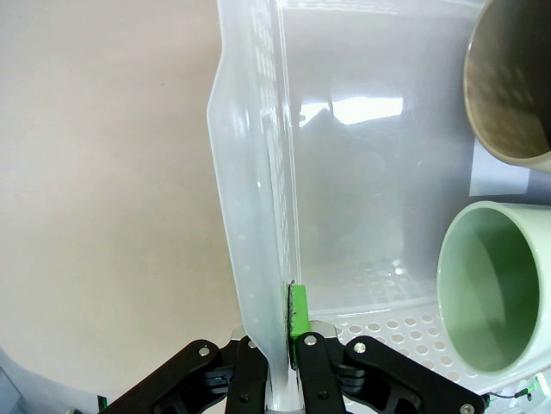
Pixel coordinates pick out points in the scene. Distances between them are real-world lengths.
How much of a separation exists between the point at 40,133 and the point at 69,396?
0.377 metres

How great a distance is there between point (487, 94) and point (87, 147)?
25.8 cm

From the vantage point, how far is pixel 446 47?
0.151 m

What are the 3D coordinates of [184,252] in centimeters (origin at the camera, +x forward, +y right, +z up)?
(19.9, -6.0, -2.7)

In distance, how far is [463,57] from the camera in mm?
153

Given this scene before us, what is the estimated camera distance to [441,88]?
164 mm

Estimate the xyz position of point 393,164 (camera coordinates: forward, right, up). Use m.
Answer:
(0.182, 0.073, 0.029)

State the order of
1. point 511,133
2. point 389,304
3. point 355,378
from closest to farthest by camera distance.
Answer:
point 355,378, point 511,133, point 389,304

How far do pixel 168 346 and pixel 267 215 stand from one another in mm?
208

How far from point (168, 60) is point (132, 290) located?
6.54 inches

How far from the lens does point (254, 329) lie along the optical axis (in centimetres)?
9.3

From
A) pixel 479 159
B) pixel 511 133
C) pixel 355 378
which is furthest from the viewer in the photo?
pixel 479 159

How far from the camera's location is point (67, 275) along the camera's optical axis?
221mm

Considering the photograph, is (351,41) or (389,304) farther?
(389,304)

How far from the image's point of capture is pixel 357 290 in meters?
0.207

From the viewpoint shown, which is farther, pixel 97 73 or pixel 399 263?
pixel 399 263

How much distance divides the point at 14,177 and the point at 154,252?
0.142 metres

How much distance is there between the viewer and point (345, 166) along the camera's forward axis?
185 millimetres

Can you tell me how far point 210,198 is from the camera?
0.600ft

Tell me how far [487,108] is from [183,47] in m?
0.183

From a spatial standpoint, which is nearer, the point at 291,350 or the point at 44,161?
the point at 291,350

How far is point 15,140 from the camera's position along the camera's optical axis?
177mm

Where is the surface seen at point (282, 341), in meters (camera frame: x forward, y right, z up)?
(0.100, 0.003, -0.044)
